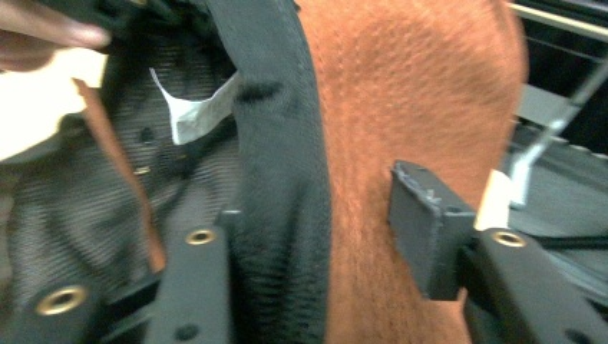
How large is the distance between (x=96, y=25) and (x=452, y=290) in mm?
162

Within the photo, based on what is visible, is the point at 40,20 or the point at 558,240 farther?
the point at 558,240

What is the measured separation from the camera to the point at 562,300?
0.179ft

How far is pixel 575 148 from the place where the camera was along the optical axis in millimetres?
1867

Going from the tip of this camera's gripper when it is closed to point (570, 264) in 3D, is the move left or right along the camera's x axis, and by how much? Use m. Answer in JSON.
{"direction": "right", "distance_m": 0.996}

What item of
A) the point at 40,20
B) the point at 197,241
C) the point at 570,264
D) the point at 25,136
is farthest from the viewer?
the point at 570,264

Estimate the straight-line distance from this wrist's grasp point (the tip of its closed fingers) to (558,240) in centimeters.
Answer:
144.7

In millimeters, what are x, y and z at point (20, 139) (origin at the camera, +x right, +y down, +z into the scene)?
(-373, -42, 408)

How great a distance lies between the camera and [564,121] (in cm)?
142.0

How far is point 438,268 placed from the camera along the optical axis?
7.9 centimetres

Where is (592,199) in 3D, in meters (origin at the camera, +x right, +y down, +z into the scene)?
(1.411, 0.138, 1.509)

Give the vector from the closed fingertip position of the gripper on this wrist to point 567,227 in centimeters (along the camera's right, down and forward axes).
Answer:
(113.0, 23.3, 122.3)

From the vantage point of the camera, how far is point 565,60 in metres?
1.443

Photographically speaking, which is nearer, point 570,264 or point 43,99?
point 43,99

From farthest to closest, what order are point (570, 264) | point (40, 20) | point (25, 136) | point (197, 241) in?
1. point (570, 264)
2. point (25, 136)
3. point (40, 20)
4. point (197, 241)

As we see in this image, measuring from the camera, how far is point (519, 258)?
65mm

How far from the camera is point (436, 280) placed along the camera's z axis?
80 mm

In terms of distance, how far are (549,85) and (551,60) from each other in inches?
4.47

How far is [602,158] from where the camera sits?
182.4 centimetres

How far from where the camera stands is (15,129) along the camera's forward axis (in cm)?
41.9

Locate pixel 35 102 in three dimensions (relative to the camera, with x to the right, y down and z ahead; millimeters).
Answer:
(-408, -105, 471)

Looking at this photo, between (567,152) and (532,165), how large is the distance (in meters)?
0.369

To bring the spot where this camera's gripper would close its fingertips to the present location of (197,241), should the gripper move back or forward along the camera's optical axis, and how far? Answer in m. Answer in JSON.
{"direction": "back", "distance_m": 0.040}

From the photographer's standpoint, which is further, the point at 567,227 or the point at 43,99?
the point at 567,227

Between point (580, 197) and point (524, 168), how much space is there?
279mm

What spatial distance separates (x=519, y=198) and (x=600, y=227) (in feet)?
1.178

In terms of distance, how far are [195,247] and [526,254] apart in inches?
2.84
